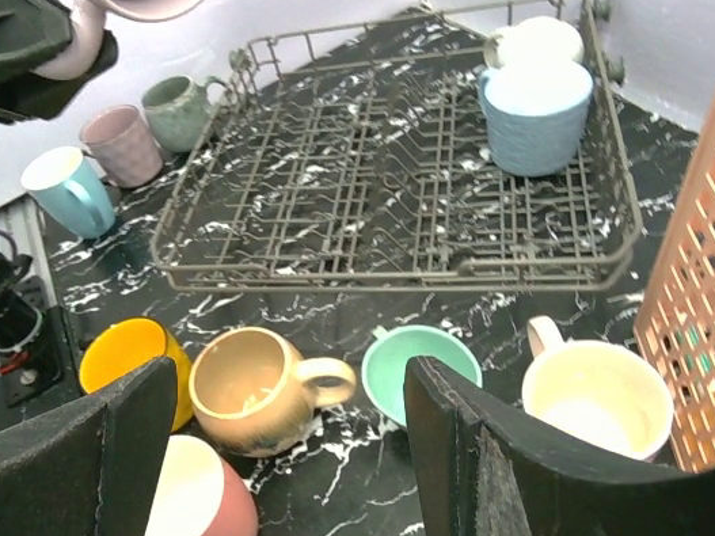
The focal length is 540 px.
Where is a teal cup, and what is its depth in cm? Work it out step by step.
Position in the image: (57, 178)
Opposite edges: (42, 154), (97, 236)
Span in pixels = √((97 − 42)² + (236 − 154)²) = 99 px
Physical span ≈ 12.4 cm
Depth = focal length × physical span ÷ span in pixels = 540 × 12.4 ÷ 99 = 67.6 cm
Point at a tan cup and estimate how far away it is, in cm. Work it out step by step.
Position in the image: (239, 394)
Opposite edges: (222, 335), (307, 432)
Span in pixels = √((307 − 222)² + (432 − 335)²) = 129 px
Physical span ≈ 10.8 cm
Depth = focal length × physical span ÷ span in pixels = 540 × 10.8 ÷ 129 = 45.2 cm
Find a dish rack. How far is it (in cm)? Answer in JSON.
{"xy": [343, 174], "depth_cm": 67.2}
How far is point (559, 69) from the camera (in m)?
0.54
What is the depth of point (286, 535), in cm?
42.7
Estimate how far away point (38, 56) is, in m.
0.24
